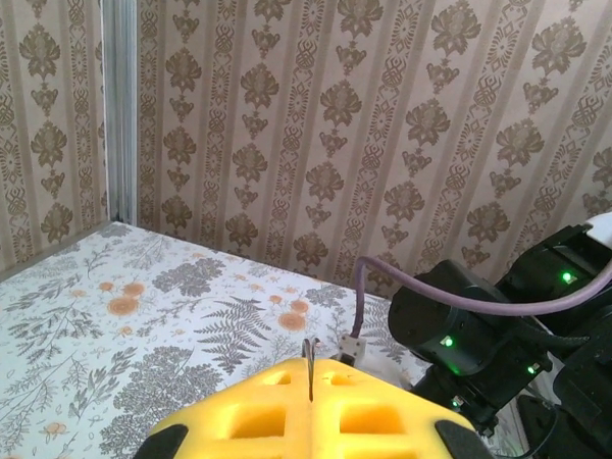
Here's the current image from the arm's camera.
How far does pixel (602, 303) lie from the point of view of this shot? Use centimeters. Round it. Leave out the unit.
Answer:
26
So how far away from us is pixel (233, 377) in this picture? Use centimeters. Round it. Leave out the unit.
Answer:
47
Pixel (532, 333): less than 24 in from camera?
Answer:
yes
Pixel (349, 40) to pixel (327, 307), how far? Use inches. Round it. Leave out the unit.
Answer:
16
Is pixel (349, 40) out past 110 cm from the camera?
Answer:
no
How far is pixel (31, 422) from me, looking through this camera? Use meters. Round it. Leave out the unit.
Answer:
0.37
